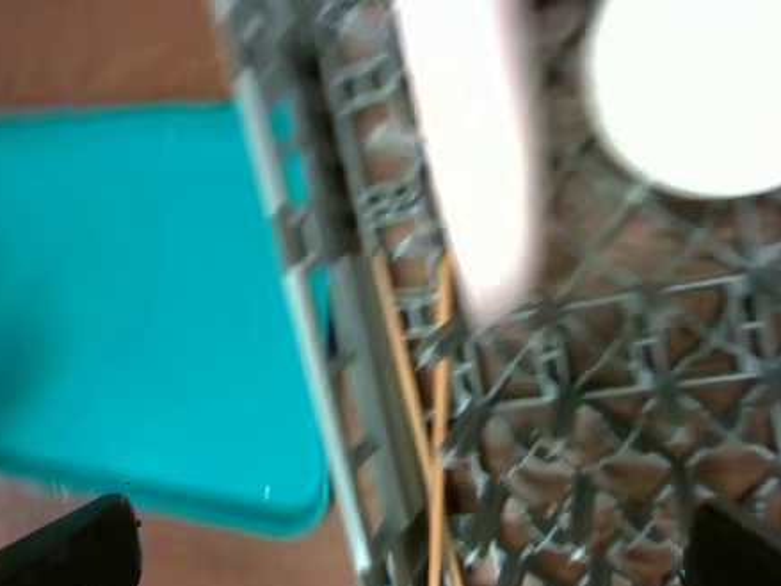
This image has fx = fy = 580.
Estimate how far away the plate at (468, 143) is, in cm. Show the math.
Real span: about 3.1 cm
Edges: (427, 166), (542, 143)
Apparent span = sqrt((542 - 427)^2 + (166 - 143)^2) = 117 px
Depth = focal length * real span / apparent span = 580 * 3.1 / 117 = 15.4 cm
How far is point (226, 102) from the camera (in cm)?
38.6
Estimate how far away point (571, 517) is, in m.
0.348
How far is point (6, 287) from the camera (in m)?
0.490
